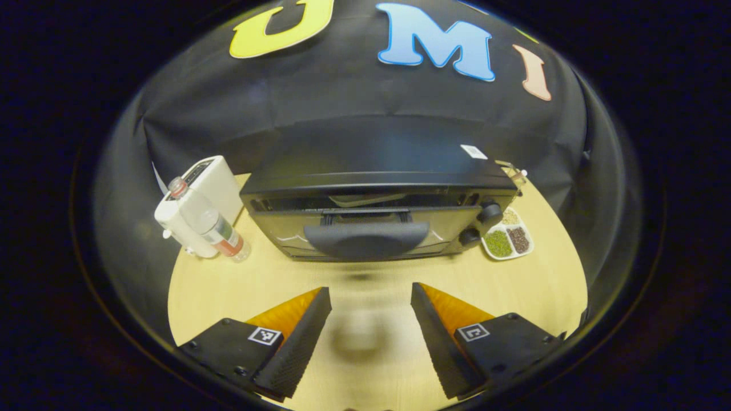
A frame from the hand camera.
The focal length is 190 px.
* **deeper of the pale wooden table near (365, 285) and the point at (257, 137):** the point at (257, 137)
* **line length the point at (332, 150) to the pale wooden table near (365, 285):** 0.23 metres
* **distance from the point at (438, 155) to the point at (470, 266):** 0.23 metres
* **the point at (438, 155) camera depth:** 0.20 metres
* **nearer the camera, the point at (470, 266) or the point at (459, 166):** the point at (459, 166)
